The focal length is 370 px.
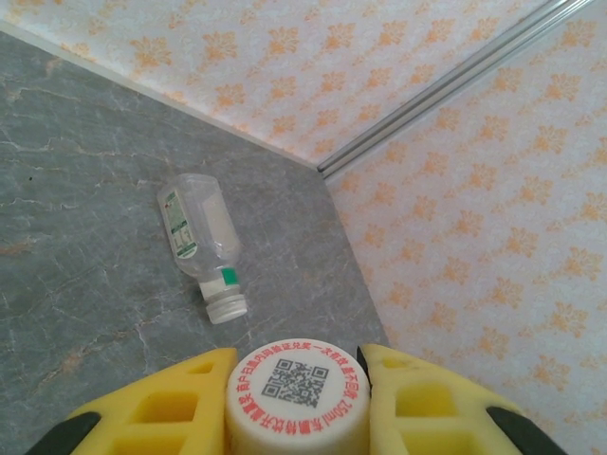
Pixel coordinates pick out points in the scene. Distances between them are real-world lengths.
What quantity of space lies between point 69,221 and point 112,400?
1.058 ft

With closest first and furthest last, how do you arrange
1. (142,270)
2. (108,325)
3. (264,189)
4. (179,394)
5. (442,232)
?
(179,394) → (108,325) → (142,270) → (264,189) → (442,232)

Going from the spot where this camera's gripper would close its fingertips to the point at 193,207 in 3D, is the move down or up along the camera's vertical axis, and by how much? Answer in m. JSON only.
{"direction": "up", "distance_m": 0.057}

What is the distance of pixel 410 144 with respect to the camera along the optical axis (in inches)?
31.38

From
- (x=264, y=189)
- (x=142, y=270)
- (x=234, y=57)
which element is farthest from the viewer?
(x=264, y=189)

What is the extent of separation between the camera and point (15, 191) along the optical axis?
312 mm

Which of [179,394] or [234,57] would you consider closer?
[179,394]

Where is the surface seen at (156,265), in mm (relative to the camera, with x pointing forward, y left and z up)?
(386, 147, -39)

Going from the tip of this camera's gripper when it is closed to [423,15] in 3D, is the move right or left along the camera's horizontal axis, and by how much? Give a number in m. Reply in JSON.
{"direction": "right", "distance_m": 0.199}

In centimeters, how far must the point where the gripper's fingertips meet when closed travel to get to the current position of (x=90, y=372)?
26.7

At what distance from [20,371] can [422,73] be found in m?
0.750

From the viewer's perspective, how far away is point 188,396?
0.071m

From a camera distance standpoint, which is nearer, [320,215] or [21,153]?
[21,153]

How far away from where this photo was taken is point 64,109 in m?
0.391

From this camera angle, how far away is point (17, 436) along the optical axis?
9.43 inches

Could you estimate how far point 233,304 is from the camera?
0.383 m

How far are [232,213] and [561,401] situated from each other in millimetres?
598

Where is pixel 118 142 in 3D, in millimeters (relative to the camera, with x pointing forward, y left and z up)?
(426, 208, 98)

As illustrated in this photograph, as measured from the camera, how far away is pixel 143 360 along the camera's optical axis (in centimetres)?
32.7

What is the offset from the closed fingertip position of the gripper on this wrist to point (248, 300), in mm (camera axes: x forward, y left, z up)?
(373, 64, -56)

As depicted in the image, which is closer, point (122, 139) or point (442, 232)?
point (122, 139)

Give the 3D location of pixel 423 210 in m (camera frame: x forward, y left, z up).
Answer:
(0.764, -0.255, 0.036)

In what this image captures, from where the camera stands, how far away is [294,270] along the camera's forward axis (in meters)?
0.578

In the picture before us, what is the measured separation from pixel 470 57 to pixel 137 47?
59.9 centimetres

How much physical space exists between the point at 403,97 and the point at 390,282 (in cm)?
38.6

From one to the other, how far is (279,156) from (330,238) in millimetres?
187

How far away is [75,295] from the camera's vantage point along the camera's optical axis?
0.309 m
